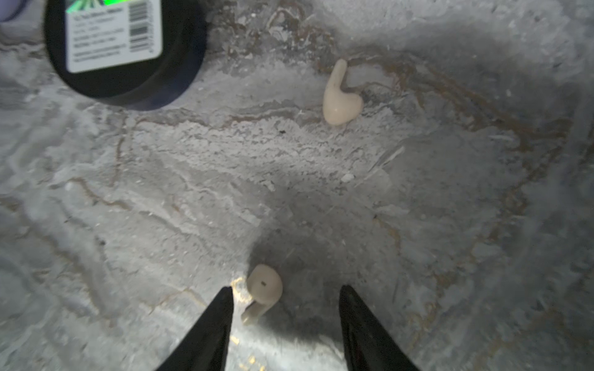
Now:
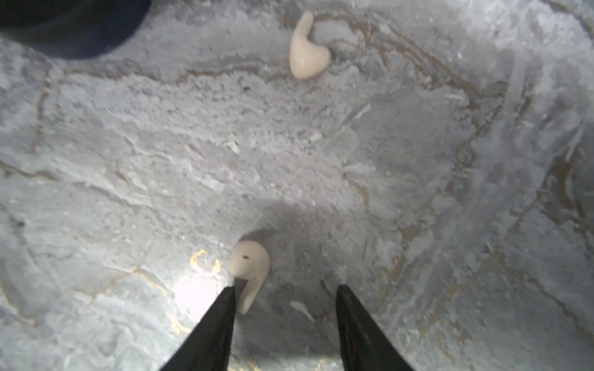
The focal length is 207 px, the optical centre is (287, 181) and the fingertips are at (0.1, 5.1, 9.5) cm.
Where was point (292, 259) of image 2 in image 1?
[321, 294]
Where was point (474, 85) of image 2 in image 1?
[526, 125]
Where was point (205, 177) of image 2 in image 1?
[244, 212]
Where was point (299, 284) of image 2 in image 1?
[328, 319]
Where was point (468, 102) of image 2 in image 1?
[518, 143]
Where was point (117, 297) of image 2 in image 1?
[170, 311]
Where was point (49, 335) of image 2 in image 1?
[120, 335]
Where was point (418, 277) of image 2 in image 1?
[455, 327]
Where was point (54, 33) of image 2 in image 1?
[134, 95]
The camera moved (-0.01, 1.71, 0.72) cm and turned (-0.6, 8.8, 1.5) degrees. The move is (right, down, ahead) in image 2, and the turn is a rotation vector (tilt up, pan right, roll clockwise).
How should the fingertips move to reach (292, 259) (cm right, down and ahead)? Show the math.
Same point in image 1: (321, 294)
Lens distortion: small
Without the rotation = (321, 294) rotated by (0.6, -8.8, -1.5) degrees = (292, 289)
Disparity in y = 289 - 259 = 30 px
Pixels from centre = 289 - 181 = 108 px
Depth = (focal length * move down - pixels from centre * move ahead) / disparity = (207 * 1.71 - 108 * 0.72) / 30 = (353.97 - 77.76) / 30 = 276.21 / 30 = 9.2 cm
Right of the camera ≈ 0.2 cm
Down from the camera ≈ 3.2 cm
From the fingertips = (right, down, depth) - fingertips = (0.2, 3.2, 9.2) - (0.1, 5.1, 9.5) = (0.1, -1.9, -0.3) cm
Between the fingers? maybe
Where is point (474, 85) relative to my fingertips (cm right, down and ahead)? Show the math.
Same point in image 1: (526, 125)
Lens distortion: small
Without the rotation = (526, 125) rotated by (0.6, -8.8, -1.5) degrees = (462, 126)
Disparity in y = 126 - 85 = 41 px
Pixels from centre = 126 - 181 = -55 px
Depth = (focal length * move down - pixels from centre * move ahead) / disparity = (207 * 1.71 - (-55) * 0.72) / 41 = (353.97 - (-39.6)) / 41 = 393.57 / 41 = 9.6 cm
Right of the camera ≈ 8.7 cm
Down from the camera ≈ -4.2 cm
From the fingertips = (right, down, depth) - fingertips = (8.7, -4.2, 9.6) - (0.1, 5.1, 9.5) = (8.6, -9.3, 0.1) cm
Between the fingers? no
